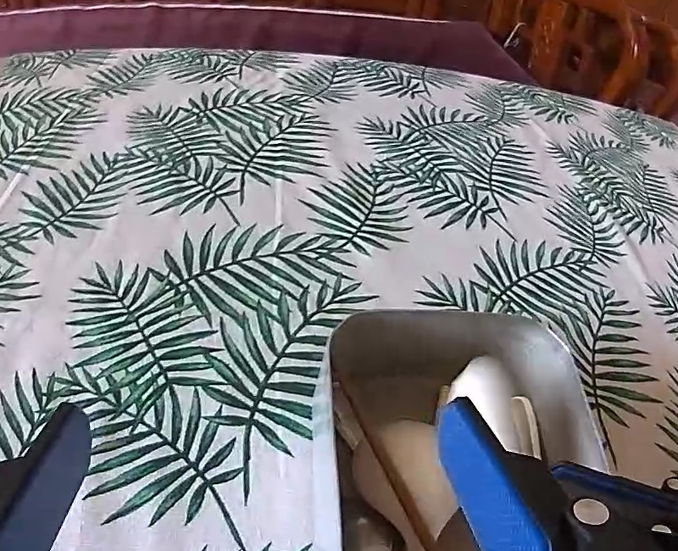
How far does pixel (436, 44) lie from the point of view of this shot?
Looks like 99.5 cm.
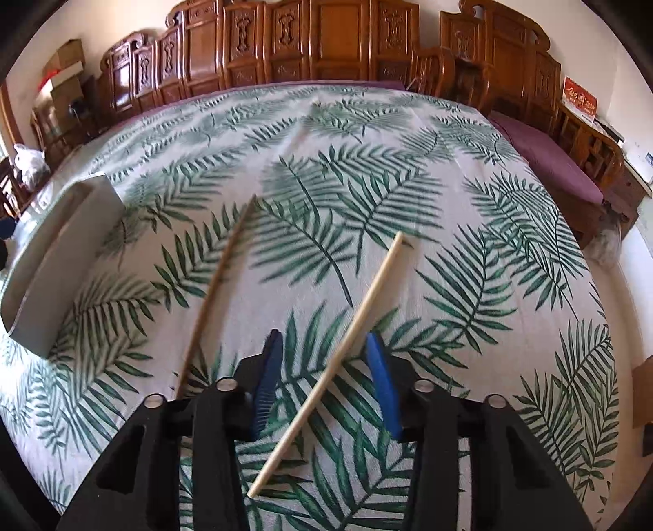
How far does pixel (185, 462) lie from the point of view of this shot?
Looks like 9.3 cm.
